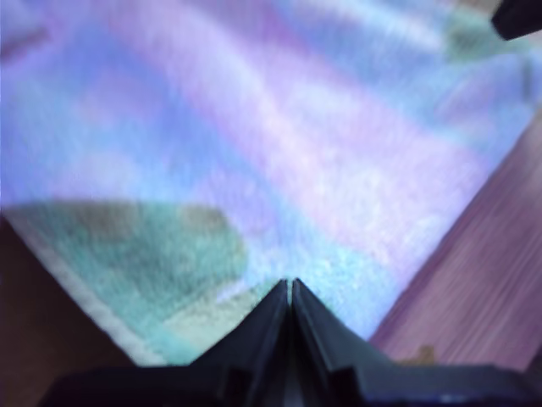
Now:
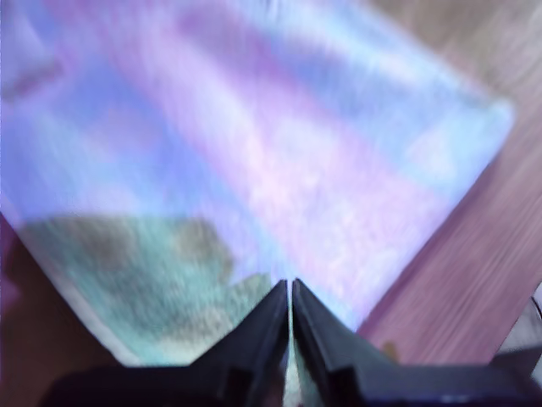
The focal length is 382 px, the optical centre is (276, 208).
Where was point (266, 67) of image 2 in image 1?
[277, 28]
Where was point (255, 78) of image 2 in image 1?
[265, 40]
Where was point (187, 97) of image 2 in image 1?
[191, 59]
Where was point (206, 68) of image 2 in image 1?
[211, 28]
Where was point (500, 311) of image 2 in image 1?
out of view
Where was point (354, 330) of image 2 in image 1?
[385, 315]
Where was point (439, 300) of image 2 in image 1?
[479, 281]
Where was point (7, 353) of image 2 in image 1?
out of view
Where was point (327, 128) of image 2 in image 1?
[346, 94]
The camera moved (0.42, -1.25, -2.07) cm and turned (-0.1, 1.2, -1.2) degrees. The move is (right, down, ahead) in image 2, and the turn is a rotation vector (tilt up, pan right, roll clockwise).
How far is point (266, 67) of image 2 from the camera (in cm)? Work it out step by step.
Match in image 1: (277, 28)
Lens distortion: small
Without the rotation = (277, 28) rotated by (0.1, -1.2, 1.2) degrees = (273, 27)
Parallax in y = 27 − 67 = -40 px
Pixels from centre = 27 − 208 = -181 px
Depth = (focal length × move down − pixels from centre × move ahead) / parallax = (382 × (-1.25) − (-181) × (-2.07)) / (-40) = (-477.5 − 374.67) / (-40) = -852.17 / (-40) = 21.3 cm
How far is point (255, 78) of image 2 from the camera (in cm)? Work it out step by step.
Match in image 1: (265, 40)
Lens distortion: small
Without the rotation = (265, 40) rotated by (0.1, -1.2, 1.2) degrees = (261, 39)
Parallax in y = 39 − 78 = -39 px
Pixels from centre = 39 − 208 = -169 px
Depth = (focal length × move down − pixels from centre × move ahead) / parallax = (382 × (-1.25) − (-169) × (-2.07)) / (-39) = (-477.5 − 349.83) / (-39) = -827.33 / (-39) = 21.2 cm
